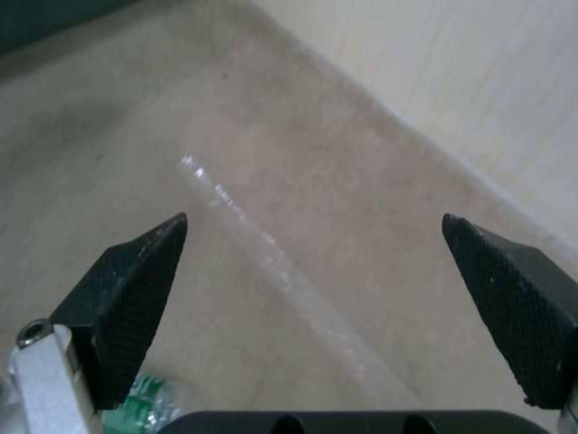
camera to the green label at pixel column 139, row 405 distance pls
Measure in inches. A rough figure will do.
It's about 14 inches away.
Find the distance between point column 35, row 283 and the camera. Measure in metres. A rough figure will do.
I'd say 0.41 metres.
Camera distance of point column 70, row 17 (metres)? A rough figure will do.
I'd estimate 0.66 metres.
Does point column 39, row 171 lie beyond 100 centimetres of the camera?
no
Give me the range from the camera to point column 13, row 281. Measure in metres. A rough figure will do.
Somewhere near 0.41 metres.
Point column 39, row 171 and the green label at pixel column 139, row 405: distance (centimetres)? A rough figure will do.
approx 37 centimetres
